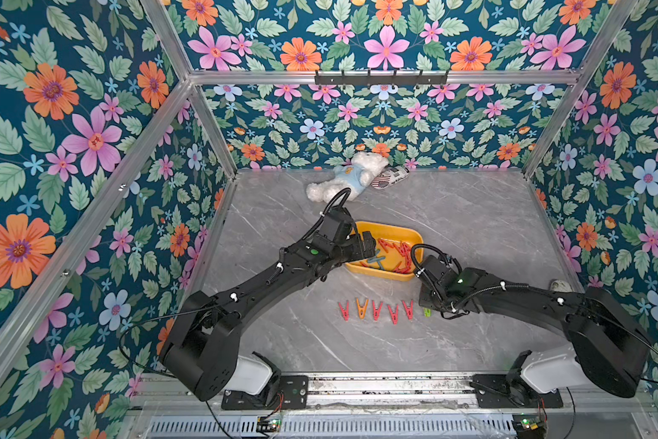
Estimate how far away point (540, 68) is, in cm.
94.5
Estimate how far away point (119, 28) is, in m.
0.71
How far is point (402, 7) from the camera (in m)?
0.81
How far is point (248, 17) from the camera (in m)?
0.83
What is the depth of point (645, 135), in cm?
75.8
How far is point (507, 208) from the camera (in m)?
1.11
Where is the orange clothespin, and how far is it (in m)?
(361, 308), 0.874 m
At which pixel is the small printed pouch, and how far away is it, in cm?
(389, 177), 116.2 cm
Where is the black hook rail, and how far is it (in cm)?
(369, 80), 93.9 cm
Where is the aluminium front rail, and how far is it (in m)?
(326, 393), 0.764 m
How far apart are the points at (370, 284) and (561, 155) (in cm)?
79.0
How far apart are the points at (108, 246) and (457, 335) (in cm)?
87.8
